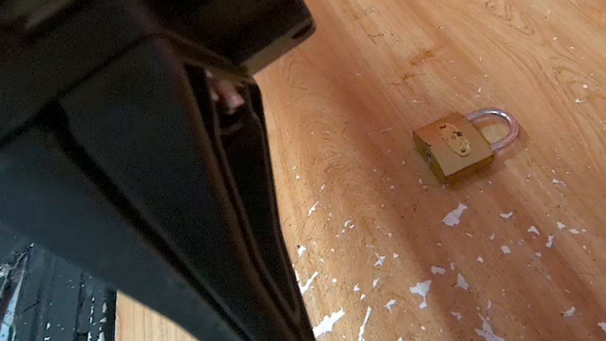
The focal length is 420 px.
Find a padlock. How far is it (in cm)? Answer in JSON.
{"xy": [454, 149], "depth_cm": 30.1}
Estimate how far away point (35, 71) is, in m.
0.072
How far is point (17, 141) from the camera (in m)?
0.074
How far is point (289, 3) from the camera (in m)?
0.119
